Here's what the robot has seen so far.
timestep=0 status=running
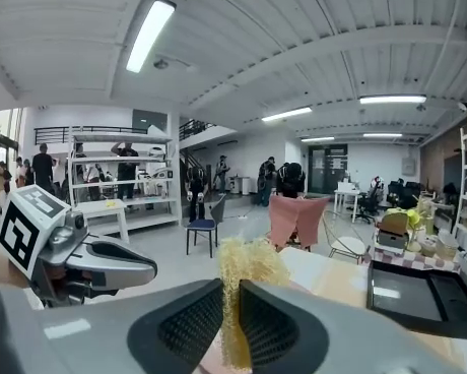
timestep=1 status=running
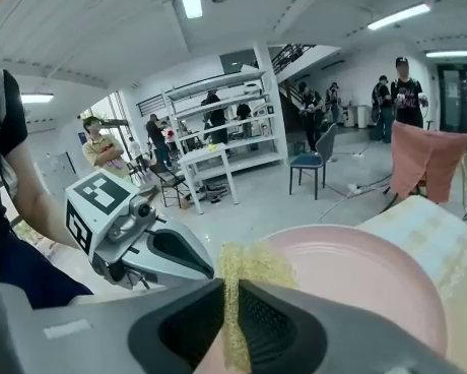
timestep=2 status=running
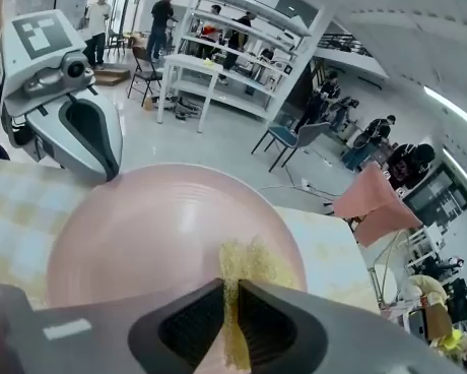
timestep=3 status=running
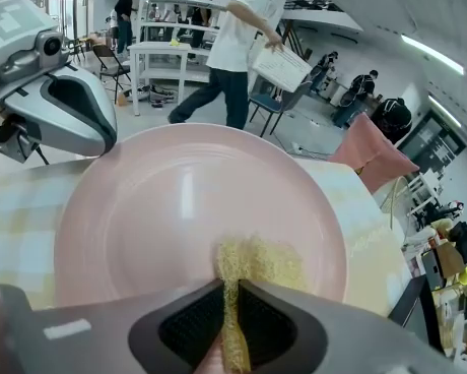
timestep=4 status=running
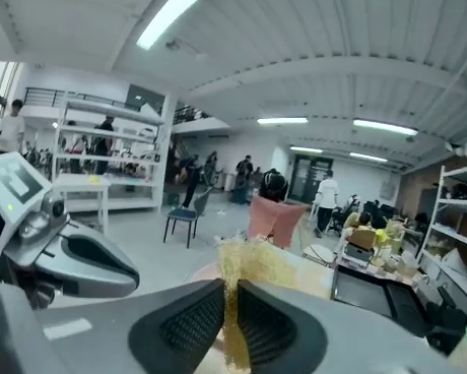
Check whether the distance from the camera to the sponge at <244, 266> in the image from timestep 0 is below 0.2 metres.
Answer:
Yes
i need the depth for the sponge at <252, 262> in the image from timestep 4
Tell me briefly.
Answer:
Depth: 0.10 metres.
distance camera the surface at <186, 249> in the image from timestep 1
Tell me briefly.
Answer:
Its depth is about 0.17 metres.
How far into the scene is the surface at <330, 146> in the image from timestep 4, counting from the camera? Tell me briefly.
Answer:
About 4.91 metres.
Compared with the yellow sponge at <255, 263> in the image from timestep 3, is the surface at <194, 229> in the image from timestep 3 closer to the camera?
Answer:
No
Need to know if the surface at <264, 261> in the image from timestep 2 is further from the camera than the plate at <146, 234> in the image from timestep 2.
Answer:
No
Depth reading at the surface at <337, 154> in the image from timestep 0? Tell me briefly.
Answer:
5.03 metres, roughly.
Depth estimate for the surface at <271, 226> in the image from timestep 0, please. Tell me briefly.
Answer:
It's roughly 1.79 metres from the lens.
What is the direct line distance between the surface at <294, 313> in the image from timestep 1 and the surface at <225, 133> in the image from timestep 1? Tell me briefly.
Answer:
The distance is about 3.20 metres.
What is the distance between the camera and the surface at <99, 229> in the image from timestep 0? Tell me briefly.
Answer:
That's 2.11 metres.
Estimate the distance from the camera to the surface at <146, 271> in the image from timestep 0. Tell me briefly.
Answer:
Estimated at 0.15 metres.
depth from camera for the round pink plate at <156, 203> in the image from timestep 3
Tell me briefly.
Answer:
It's 0.14 metres away.
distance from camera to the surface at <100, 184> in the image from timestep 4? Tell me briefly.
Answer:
The depth is 1.34 metres.
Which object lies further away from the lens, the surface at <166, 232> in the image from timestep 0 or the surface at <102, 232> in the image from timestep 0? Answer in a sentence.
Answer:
My answer is the surface at <166, 232> in the image from timestep 0.
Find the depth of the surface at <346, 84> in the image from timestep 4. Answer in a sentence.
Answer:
The surface at <346, 84> in the image from timestep 4 sits about 2.02 metres away.
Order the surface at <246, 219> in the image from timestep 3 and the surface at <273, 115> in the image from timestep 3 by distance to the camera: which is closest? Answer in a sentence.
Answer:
That would be the surface at <246, 219> in the image from timestep 3.
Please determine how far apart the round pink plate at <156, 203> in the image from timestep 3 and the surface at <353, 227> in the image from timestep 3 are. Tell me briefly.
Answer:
They're about 0.28 metres apart.
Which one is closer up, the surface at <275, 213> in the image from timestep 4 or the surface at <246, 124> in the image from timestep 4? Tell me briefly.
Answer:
The surface at <275, 213> in the image from timestep 4.
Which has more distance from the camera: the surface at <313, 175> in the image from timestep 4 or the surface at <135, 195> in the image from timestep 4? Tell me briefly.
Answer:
That's the surface at <313, 175> in the image from timestep 4.
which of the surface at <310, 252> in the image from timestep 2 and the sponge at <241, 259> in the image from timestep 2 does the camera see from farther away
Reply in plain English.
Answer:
Looks like the surface at <310, 252> in the image from timestep 2.
